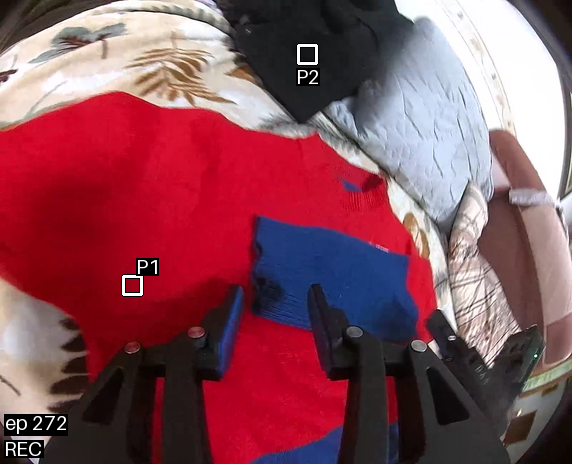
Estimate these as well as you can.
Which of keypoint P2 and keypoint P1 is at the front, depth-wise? Keypoint P1 is the nearer one.
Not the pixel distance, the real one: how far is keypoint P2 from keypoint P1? Somewhere around 32.1 centimetres.
